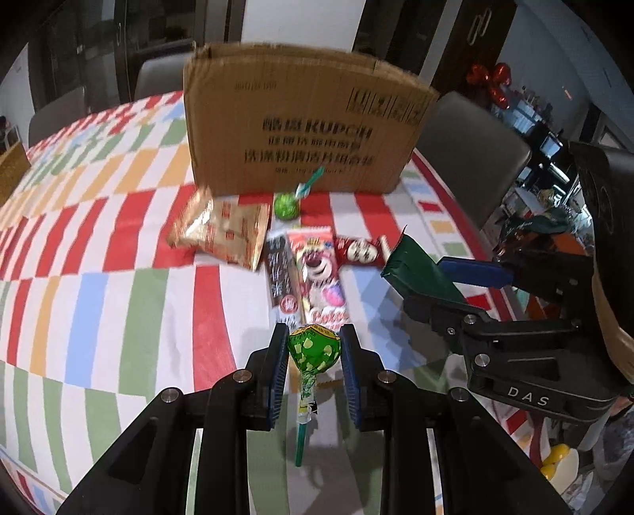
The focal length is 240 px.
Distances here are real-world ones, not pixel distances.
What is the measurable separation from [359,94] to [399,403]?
218 mm

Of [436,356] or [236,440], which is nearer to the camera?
[236,440]

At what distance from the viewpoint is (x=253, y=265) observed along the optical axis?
0.662ft

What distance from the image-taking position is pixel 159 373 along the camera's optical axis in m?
0.142

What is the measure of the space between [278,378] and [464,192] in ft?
2.462

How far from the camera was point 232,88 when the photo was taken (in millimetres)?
142

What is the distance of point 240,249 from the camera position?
19.5cm

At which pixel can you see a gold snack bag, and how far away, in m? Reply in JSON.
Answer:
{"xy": [222, 230], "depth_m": 0.185}

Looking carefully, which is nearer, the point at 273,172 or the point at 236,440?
the point at 236,440

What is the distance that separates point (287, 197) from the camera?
225 millimetres

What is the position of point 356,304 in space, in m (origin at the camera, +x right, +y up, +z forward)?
(0.036, -0.030, 0.204)

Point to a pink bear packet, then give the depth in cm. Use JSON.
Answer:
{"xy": [321, 273], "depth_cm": 19.0}

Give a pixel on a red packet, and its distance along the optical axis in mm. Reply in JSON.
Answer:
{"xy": [361, 252], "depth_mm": 212}

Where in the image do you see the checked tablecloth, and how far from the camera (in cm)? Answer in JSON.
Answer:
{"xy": [119, 277], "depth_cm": 17.3}

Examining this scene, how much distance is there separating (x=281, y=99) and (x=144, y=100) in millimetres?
583

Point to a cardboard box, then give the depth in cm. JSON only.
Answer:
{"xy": [305, 119], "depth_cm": 18.3}

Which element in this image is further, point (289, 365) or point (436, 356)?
point (436, 356)

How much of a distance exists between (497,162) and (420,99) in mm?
539

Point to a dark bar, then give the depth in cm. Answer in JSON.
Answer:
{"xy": [279, 273], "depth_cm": 18.9}

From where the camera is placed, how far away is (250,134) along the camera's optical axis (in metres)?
0.185

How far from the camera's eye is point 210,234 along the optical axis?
0.597 ft

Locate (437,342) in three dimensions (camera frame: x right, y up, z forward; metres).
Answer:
(0.113, -0.067, 0.196)

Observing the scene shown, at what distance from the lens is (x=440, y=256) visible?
0.256m
